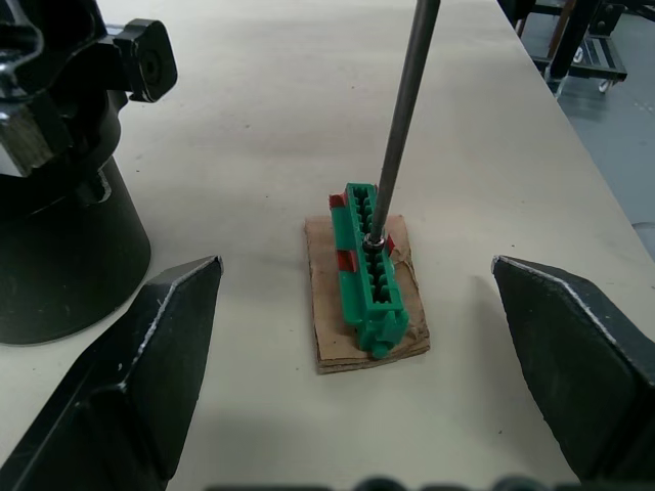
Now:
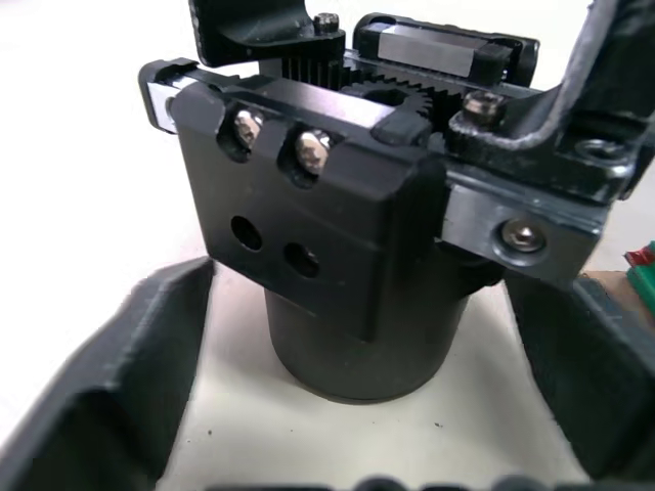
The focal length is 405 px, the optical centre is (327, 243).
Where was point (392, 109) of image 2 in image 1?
out of view
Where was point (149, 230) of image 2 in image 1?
out of view
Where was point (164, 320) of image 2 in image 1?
on the gripper
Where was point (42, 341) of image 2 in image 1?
out of view
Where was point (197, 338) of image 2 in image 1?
on the gripper
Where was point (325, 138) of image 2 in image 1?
out of view
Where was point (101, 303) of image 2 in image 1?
out of view
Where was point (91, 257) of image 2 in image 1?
out of view
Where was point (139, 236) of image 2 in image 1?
out of view
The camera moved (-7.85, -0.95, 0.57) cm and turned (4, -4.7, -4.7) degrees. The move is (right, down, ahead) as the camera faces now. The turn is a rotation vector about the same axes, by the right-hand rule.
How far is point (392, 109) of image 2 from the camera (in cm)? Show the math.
Match in image 1: out of view, so can't triangulate
Depth by eye ≈ 5.3 cm
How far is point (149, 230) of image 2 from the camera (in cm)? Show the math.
Match in image 1: out of view, so can't triangulate
Depth by eye ≈ 12.9 cm
